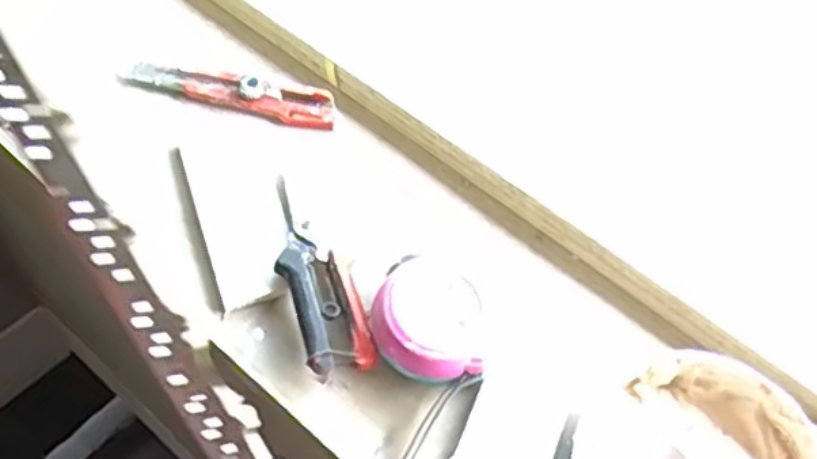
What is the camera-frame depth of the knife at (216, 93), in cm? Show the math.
Opposite edges: (122, 72), (334, 114)
Physical span parallel to the image plane ≈ 17.1 cm
Span in the image = sqrt((334 - 122)^2 + (114 - 72)^2) = 216 px
Focal length ≈ 830 px
Depth = focal length * physical span / span in the image = 830 * 17.1 / 216 = 65.7 cm
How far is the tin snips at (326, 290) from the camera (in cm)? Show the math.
Opposite edges: (279, 175), (346, 365)
Physical span parallel to the image plane ≈ 13.4 cm
Span in the image = sqrt((346 - 279)^2 + (365 - 175)^2) = 201 px
Depth = focal length * physical span / span in the image = 830 * 13.4 / 201 = 55.3 cm
